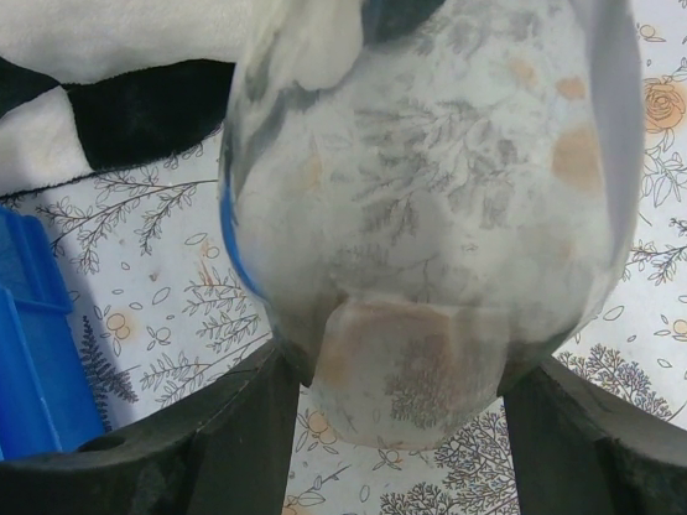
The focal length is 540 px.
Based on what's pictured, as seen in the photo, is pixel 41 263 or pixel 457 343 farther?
pixel 41 263

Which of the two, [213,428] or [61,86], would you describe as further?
[61,86]

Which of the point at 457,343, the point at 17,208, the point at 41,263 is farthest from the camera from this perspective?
the point at 17,208

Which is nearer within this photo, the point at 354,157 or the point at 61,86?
the point at 354,157

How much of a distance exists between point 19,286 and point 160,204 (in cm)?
7.1

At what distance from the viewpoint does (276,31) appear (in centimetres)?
8.2

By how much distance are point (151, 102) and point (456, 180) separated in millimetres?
233

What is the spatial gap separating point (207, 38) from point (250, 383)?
17.8cm

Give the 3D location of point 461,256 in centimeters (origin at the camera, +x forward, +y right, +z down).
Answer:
(8.2, 1.8, 0.0)

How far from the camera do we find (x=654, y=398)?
22.8 cm

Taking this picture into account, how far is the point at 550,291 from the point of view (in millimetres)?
85

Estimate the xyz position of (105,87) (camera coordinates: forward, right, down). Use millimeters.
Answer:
(273, -113, -81)

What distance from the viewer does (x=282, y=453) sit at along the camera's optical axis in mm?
123

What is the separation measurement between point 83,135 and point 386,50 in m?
0.242

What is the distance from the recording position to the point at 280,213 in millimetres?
89

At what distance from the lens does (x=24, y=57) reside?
0.759ft

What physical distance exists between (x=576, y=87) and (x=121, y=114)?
9.75 inches

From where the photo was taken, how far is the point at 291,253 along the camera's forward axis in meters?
0.091

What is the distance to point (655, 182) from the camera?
252 millimetres

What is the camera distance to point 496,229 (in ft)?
0.261

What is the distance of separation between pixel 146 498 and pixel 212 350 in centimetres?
20.1

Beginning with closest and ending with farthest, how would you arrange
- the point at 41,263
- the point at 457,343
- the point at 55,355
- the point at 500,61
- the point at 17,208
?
the point at 500,61 → the point at 457,343 → the point at 55,355 → the point at 41,263 → the point at 17,208

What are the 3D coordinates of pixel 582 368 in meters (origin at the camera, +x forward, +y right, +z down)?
(0.235, 0.111, 0.051)
